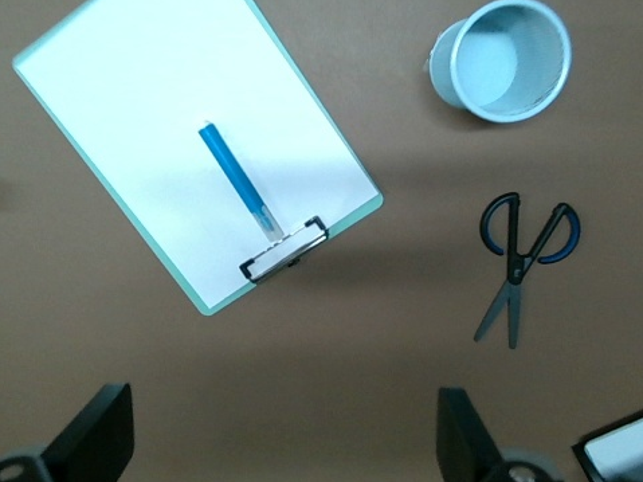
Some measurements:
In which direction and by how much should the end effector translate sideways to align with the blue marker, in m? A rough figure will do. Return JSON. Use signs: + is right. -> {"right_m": -0.07}
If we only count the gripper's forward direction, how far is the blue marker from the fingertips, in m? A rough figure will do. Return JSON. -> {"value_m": 0.33}
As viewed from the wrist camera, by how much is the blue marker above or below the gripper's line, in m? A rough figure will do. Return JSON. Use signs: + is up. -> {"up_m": 0.06}
